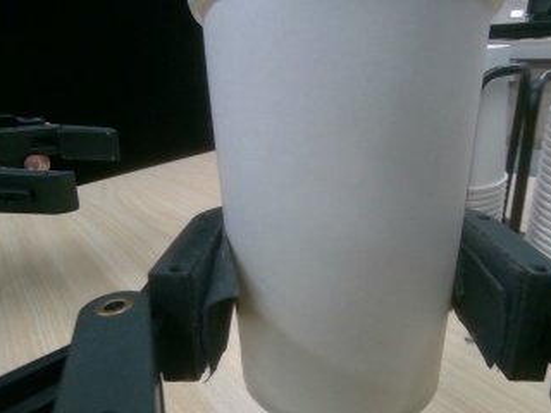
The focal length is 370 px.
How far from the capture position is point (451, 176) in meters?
0.06

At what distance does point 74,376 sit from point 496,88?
0.828ft

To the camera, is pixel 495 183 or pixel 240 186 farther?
pixel 495 183

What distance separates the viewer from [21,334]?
9.92 inches

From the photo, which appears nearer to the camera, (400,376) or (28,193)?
(400,376)

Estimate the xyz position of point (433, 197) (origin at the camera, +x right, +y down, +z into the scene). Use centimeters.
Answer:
(2.7, -0.2, 6.3)

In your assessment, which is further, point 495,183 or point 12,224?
point 12,224

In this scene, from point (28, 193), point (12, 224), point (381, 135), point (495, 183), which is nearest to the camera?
point (381, 135)

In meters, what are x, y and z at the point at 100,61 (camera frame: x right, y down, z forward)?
(-0.334, -0.280, 0.745)

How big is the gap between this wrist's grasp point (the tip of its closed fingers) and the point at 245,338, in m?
0.04

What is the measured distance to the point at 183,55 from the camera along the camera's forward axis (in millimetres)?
830

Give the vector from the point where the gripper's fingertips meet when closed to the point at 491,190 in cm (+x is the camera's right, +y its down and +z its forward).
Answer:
(12.8, -2.0, 13.0)

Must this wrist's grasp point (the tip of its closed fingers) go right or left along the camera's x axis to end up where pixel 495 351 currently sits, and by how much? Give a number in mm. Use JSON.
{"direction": "right", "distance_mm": 23}

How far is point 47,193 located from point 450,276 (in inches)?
8.25

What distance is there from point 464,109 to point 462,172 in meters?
0.01

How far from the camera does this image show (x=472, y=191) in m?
0.24

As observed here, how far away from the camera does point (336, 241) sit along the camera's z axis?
0.06 m

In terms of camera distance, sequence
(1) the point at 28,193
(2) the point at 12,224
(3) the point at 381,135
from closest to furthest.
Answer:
1. (3) the point at 381,135
2. (1) the point at 28,193
3. (2) the point at 12,224

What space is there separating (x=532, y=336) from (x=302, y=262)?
4.2cm

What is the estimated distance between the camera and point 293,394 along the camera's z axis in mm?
75

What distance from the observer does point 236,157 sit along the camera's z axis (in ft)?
0.22

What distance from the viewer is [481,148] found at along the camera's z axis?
9.15 inches

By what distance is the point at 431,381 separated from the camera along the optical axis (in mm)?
79

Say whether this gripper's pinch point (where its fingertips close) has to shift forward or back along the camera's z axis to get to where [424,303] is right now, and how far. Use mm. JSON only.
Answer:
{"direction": "back", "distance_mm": 42}

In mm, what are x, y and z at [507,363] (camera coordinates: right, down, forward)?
(42, 29, 64)

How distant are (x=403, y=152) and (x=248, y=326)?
0.05 m

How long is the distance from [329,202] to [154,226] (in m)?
0.34
